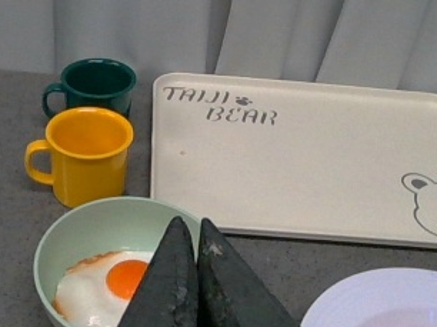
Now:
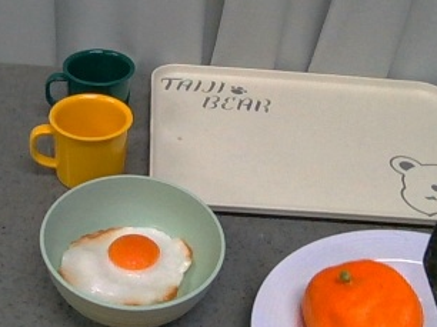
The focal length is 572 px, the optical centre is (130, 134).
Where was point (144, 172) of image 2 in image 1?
[145, 189]
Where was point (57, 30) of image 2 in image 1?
[56, 36]
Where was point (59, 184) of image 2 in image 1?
[56, 202]
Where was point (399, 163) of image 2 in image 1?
[411, 181]
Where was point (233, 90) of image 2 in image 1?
[238, 101]
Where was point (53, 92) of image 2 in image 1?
[51, 102]
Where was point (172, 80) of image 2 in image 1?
[174, 90]
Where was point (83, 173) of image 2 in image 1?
[81, 192]
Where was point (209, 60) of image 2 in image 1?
[213, 69]
